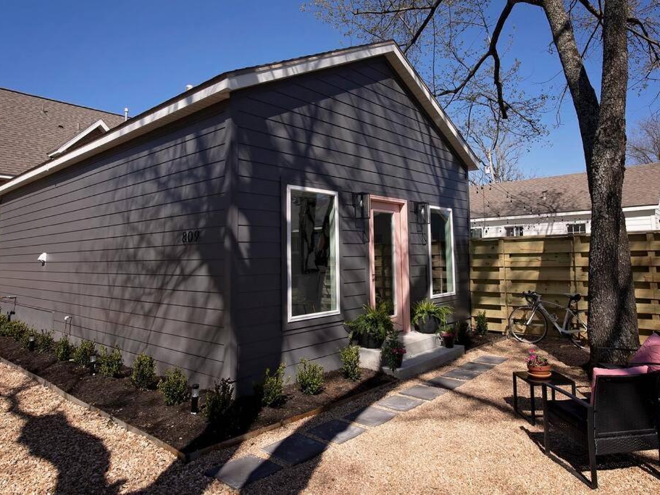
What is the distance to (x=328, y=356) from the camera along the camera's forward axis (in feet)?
18.1

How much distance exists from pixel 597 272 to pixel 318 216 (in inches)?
150

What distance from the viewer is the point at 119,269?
6262 millimetres

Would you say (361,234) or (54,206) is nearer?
(361,234)

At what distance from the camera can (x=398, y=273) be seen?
6.93m

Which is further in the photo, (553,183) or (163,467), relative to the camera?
(553,183)

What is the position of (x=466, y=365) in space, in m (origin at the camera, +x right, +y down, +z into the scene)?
(2.06, 1.77, 6.19)

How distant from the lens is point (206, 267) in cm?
471

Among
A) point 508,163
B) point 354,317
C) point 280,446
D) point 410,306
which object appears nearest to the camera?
point 280,446

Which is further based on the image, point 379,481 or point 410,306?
point 410,306

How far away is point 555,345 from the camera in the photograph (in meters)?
7.37

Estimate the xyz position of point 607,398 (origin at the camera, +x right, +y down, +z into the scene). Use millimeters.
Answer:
(1902, 1037, 2832)

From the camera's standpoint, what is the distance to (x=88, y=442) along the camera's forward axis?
385 centimetres

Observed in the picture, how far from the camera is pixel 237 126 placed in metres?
4.61

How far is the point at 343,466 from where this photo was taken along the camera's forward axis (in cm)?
325

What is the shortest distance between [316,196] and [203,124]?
1.68 m

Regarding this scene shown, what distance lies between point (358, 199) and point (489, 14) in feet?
24.5

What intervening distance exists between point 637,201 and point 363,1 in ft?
46.2

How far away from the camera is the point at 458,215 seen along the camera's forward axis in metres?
8.75

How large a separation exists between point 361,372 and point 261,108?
3638 millimetres

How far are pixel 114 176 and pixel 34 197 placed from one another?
167 inches

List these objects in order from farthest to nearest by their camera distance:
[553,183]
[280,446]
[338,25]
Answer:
[553,183] → [338,25] → [280,446]

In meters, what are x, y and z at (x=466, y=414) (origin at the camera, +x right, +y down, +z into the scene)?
(1.42, 1.75, 4.31)
